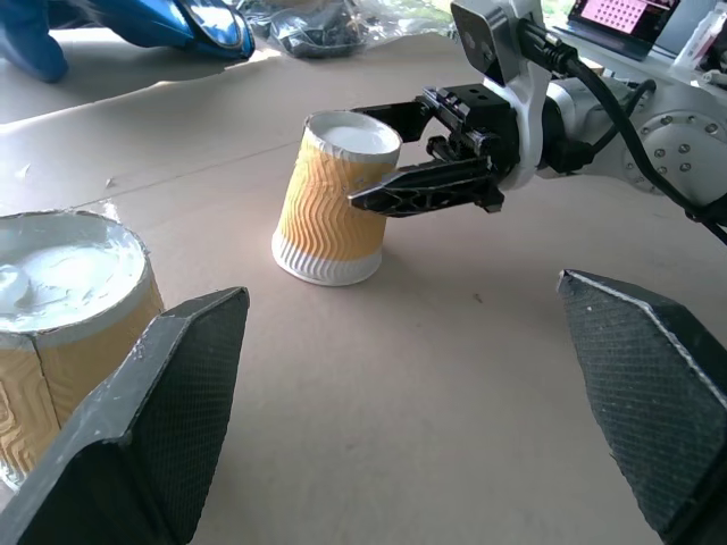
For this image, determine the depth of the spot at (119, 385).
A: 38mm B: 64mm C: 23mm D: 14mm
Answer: B
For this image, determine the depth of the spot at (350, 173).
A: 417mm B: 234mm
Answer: B
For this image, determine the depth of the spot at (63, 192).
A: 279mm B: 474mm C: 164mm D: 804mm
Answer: A
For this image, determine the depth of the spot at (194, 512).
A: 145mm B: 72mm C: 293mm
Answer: B
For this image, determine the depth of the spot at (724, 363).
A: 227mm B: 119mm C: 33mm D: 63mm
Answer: D
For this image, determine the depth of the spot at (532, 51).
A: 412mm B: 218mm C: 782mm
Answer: B
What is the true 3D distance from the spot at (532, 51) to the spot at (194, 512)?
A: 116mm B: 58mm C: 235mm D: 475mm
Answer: C
